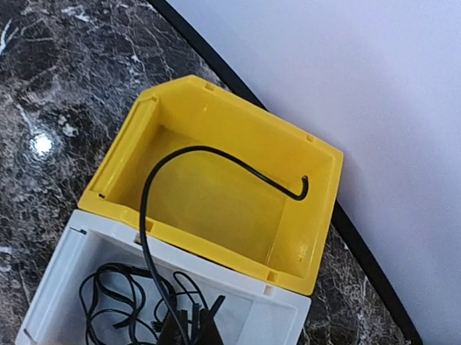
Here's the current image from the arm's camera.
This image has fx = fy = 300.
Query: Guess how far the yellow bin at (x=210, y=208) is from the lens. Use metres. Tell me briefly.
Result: Seen from the camera, the yellow bin at (x=210, y=208) lies at a depth of 0.270 metres.
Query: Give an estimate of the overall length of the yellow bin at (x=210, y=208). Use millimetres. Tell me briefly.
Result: The true length of the yellow bin at (x=210, y=208), not its pixel size, is 179 millimetres.
